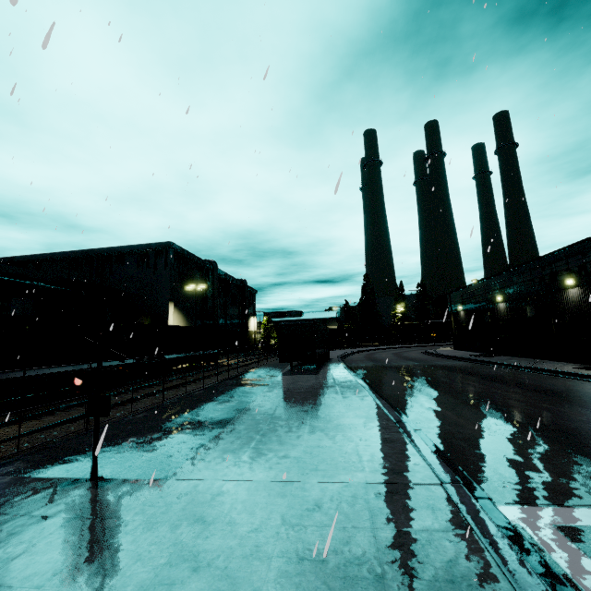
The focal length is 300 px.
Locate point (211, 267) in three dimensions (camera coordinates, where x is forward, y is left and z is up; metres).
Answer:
(50.22, 14.20, 4.79)

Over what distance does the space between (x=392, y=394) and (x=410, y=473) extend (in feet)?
29.1

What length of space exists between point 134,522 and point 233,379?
719 inches

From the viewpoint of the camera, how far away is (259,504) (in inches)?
183

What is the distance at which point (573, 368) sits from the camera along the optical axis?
17.6 m

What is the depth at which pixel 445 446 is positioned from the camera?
7309 mm

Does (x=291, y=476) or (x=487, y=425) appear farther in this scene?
(x=487, y=425)

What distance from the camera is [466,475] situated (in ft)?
18.6

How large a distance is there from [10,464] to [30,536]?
4.54 meters

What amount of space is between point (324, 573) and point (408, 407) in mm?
9092

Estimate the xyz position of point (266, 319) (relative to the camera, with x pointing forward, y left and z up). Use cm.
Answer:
(7562, 744, -626)

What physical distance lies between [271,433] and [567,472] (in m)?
6.38

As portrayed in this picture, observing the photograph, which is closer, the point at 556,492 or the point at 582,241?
the point at 556,492

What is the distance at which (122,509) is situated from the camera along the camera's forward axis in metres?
4.69

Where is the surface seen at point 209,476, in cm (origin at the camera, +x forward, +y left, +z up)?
(569, 166, -348)

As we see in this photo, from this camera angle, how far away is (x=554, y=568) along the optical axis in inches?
137

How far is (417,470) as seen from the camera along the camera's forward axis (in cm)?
552

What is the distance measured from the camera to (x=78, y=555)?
369 cm

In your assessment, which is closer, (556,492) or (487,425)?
(556,492)

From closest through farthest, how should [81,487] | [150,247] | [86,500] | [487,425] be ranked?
[86,500], [81,487], [487,425], [150,247]

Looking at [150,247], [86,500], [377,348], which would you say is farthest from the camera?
[377,348]

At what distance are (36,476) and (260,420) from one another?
5.46 m

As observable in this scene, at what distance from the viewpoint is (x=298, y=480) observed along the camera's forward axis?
17.5 ft
